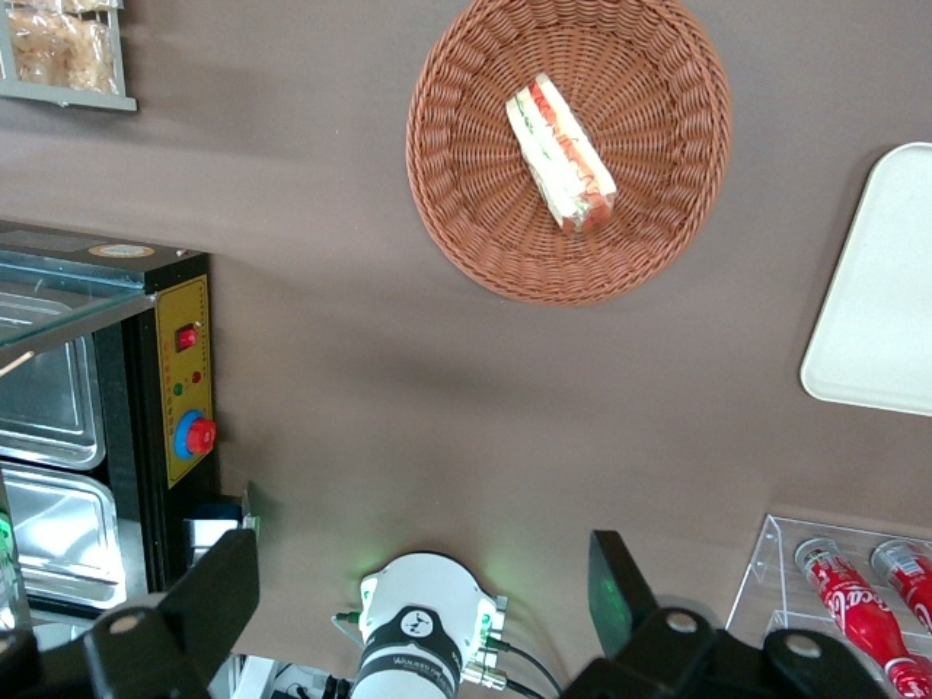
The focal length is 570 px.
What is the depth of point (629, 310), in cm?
61.4
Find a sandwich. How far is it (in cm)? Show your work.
Position in the image: (559, 152)
Endpoints: (532, 172), (587, 139)
Span in pixels = sqrt((587 - 532)^2 + (172 - 139)^2) = 64 px
True span ≈ 5.4 cm
Distance = focal length * true span / span in pixels = 570 * 5.4 / 64 = 48.1 cm
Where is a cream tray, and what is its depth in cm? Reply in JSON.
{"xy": [881, 291], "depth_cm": 57.5}
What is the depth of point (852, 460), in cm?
64.4
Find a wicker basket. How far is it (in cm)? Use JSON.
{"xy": [481, 219], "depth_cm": 59.6}
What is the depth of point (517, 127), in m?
0.52
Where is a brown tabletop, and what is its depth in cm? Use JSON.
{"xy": [437, 379], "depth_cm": 67.0}
